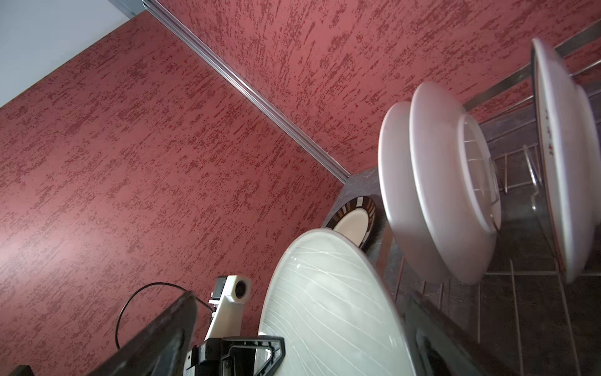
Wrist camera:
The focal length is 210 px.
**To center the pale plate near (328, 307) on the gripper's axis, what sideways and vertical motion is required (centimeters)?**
right: 2.8, down: 7.9

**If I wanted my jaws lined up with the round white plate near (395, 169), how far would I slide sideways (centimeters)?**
right: 9.4

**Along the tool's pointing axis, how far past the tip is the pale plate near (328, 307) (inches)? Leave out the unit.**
2.0

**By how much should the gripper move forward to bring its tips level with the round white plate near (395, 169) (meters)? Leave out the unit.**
0.118

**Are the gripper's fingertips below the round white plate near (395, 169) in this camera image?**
yes

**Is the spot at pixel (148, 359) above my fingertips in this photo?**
no

